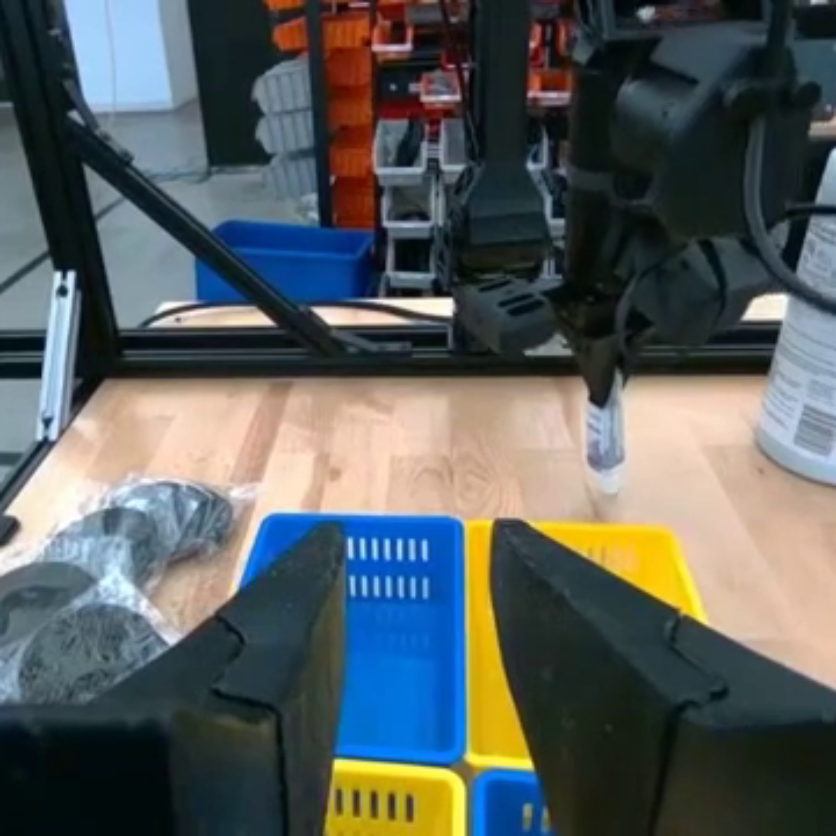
Prompt: Pushing it toward the image centre, which direction does the yellow basket located at (635, 549) go: right or left? Format: JSON
Response: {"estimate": "left"}

Prompt: Would turning the camera right swing it away from or toward the yellow basket located at (635, 549)? Format: JSON
Response: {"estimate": "toward"}

